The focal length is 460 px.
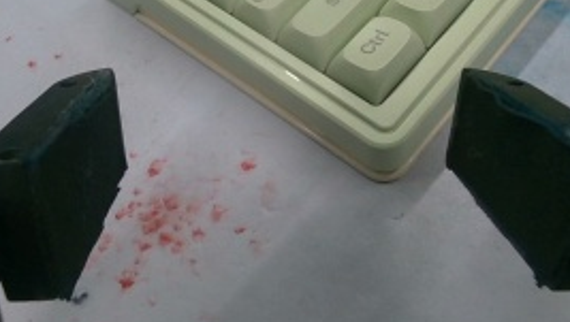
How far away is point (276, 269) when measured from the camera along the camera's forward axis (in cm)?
13.2

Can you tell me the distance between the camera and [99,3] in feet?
0.637

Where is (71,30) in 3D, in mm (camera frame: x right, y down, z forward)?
(-92, -56, 190)

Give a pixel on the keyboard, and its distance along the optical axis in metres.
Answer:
(323,11), 0.130 metres

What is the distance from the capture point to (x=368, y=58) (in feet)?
0.398

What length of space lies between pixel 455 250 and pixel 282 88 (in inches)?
2.53

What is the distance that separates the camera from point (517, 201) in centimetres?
8.8

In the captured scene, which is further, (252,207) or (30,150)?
(252,207)

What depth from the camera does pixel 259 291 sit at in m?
0.130

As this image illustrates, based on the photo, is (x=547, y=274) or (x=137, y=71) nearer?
(x=547, y=274)

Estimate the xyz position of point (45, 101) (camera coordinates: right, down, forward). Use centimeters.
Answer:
(-4.7, -1.2, 8.7)

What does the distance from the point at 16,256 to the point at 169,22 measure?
4.33 inches

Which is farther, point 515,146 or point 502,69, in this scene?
point 502,69

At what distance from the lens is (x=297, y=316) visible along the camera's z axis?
0.126 meters

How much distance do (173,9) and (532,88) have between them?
109 millimetres

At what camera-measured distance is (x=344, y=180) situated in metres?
0.139

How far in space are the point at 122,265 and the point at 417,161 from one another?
0.094 m

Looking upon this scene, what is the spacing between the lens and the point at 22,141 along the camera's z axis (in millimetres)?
73
